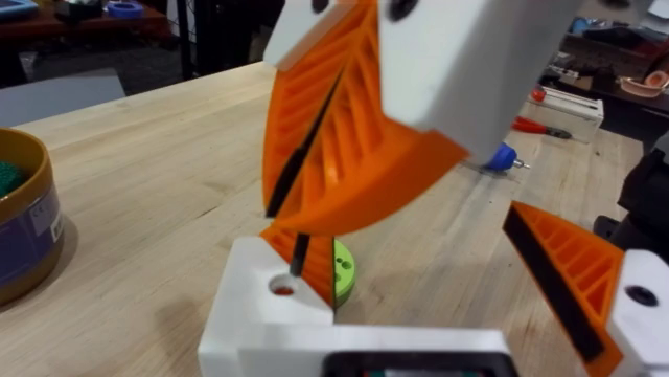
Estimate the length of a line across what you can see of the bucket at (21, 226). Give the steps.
Actual size: about 12.4 cm
Edge pixels: (32, 136), (32, 289)
Size in pixels = 289 - 136 = 153 px
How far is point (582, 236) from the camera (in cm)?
11.1
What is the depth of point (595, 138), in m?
0.753
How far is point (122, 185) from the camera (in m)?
0.436
